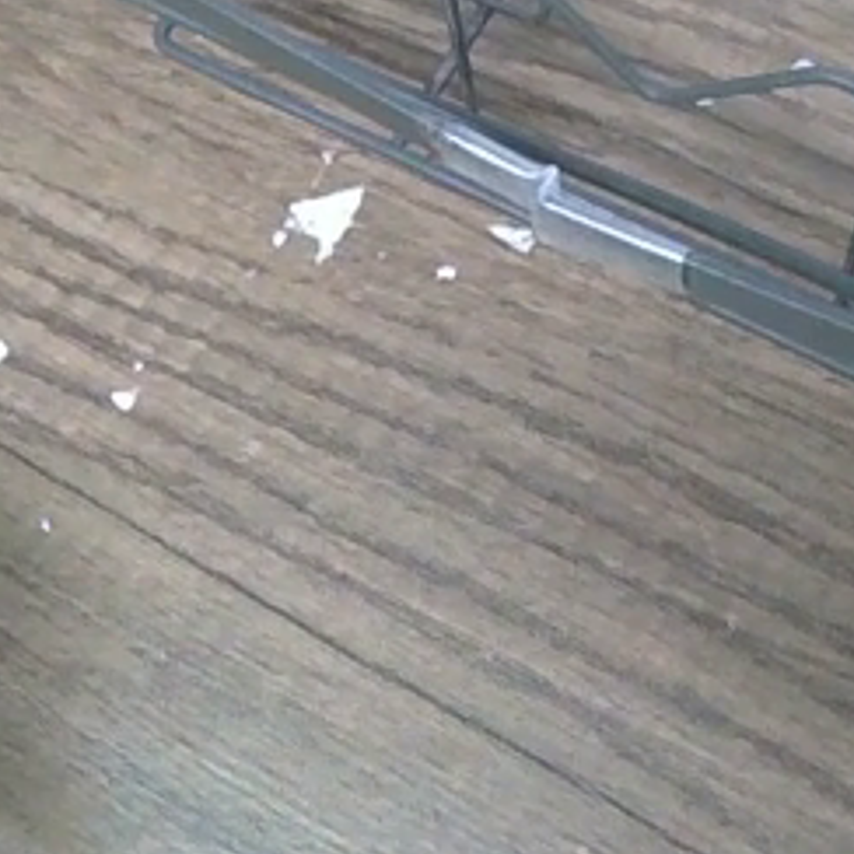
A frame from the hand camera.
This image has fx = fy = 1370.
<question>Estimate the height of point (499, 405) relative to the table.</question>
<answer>approximately 0.0cm</answer>
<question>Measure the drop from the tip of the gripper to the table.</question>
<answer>approximately 16.8cm</answer>
